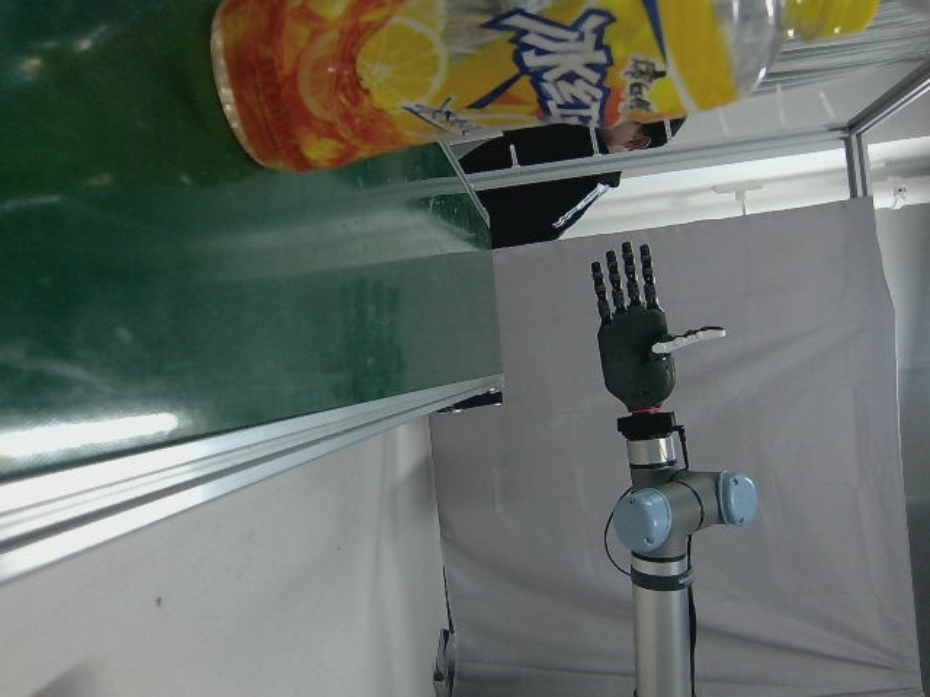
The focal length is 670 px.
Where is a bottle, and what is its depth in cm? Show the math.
Position in the image: (330, 83)
Opposite edges: (217, 85), (756, 85)
Size in pixels = 756 − 217 = 539 px
Real size ≈ 18.3 cm
Depth = focal length × real size ÷ size in pixels = 670 × 18.3 ÷ 539 = 22.7 cm
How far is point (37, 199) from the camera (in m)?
0.141
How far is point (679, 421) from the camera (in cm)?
135.3
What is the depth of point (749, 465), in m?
1.335
